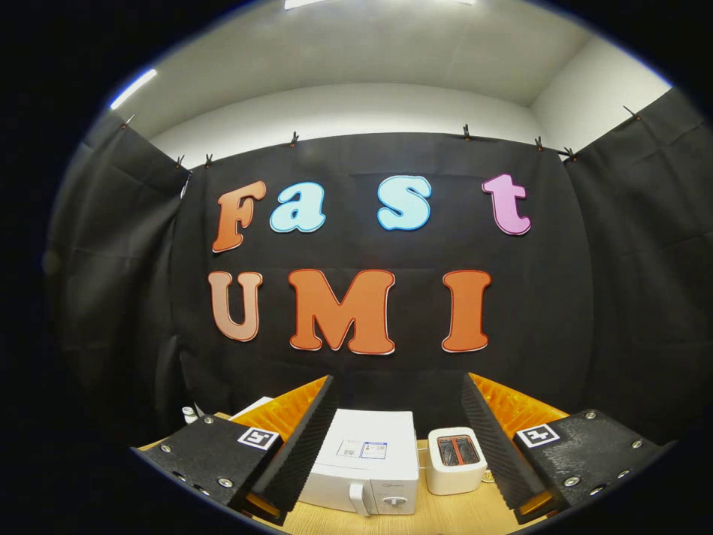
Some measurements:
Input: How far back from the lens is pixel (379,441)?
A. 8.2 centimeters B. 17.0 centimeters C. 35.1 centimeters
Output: C.
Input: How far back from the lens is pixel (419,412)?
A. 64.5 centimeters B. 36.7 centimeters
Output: A.
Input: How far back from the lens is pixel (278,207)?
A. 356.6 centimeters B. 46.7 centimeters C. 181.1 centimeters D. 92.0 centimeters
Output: D.
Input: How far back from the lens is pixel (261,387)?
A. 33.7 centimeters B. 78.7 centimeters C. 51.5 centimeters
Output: B.
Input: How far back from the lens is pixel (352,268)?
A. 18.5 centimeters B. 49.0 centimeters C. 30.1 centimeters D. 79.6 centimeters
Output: D.
